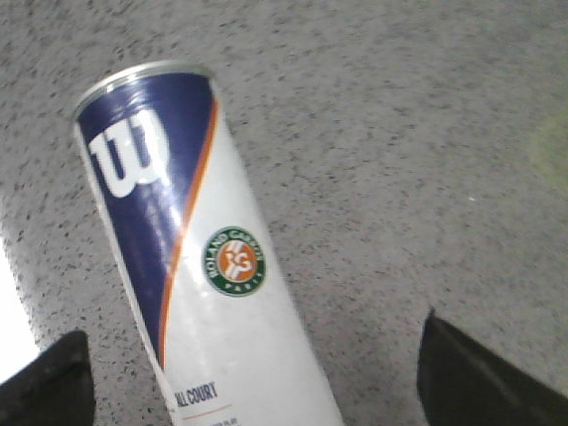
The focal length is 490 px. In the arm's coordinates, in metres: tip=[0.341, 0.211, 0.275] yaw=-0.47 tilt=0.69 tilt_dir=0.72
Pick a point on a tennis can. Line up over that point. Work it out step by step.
Tennis can: at (244, 384)
Spot straight below the gripper: (199, 364)
Error right in the image ~ 0.018 m
Error up in the image ~ -0.007 m
Image right, in the arm's axes = (cos(yaw), sin(yaw)) = (cos(-0.47), sin(-0.47)) = (0.892, -0.453)
Image up, in the arm's axes = (-sin(yaw), cos(yaw)) = (0.453, 0.892)
Move = error right * image right + error up * image up = 0.018 * (0.892, -0.453) + (-0.007) * (0.453, 0.892) = (0.013, -0.014) m
Goal = tip + move = (0.341, 0.211) + (0.013, -0.014) = (0.354, 0.197) m
Length of the move = sqrt(0.013**2 + (-0.014)**2) = 0.019 m
Lined up to begin with (within 0.02 m)? 0.019 < 0.02, so yes
